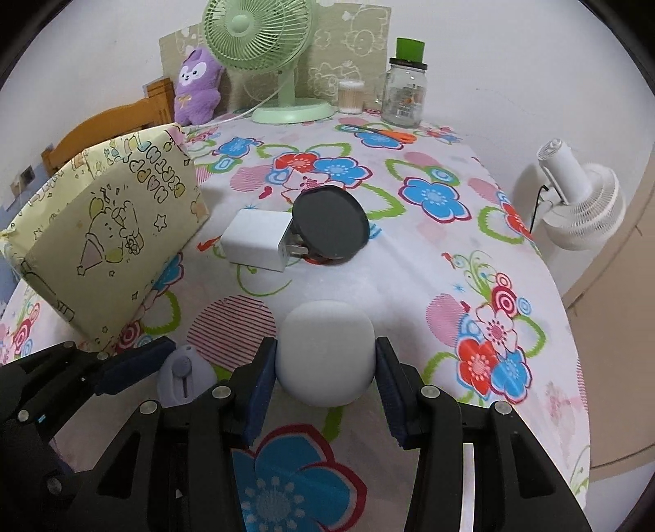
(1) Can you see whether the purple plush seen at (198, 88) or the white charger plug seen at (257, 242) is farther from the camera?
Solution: purple plush
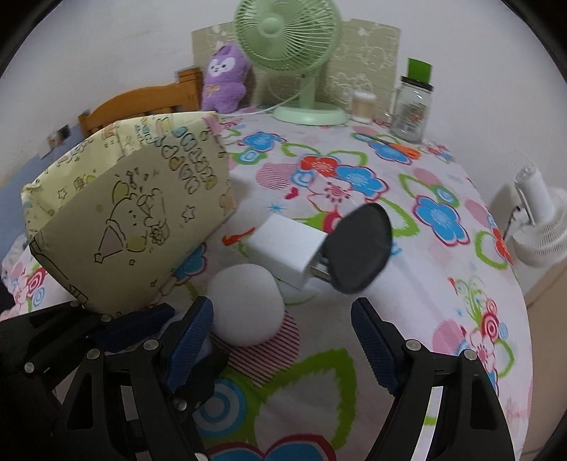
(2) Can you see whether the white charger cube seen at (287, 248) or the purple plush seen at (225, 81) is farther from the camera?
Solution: purple plush
